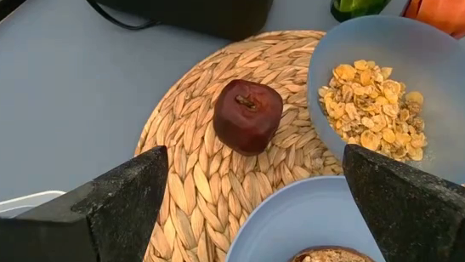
[request] I'm about to grab the fruit at column 250, row 102. How wide is it?
[reply] around 5.3 cm
[request] Please tell me the depth of the fruit at column 250, row 102 as seen from the camera.
[reply] around 22.2 cm
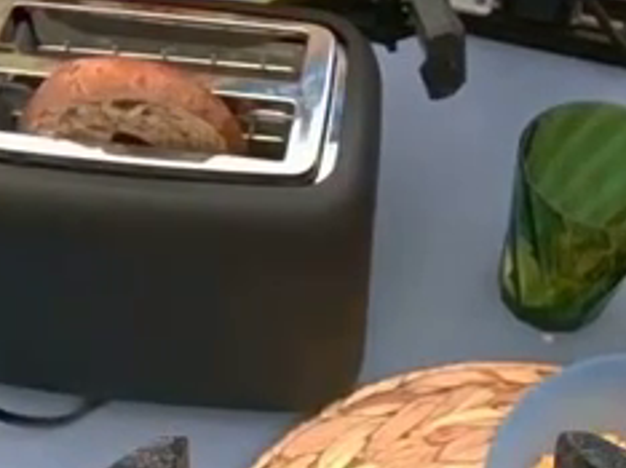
[request] I'm about to grab the brown bagel at column 111, row 102. How wide is it?
[reply] around 3.2 cm
[request] Please tell me the depth of the brown bagel at column 111, row 102 as seen from the camera.
[reply] around 33.7 cm
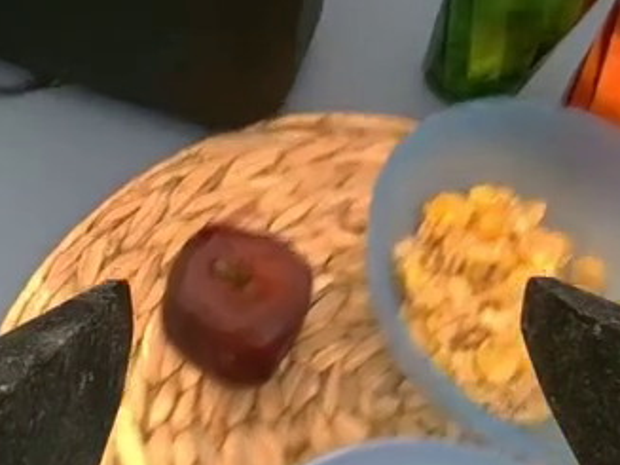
[request] Please tell me the depth of the fruit at column 237, row 295 as seen from the camera.
[reply] around 22.5 cm
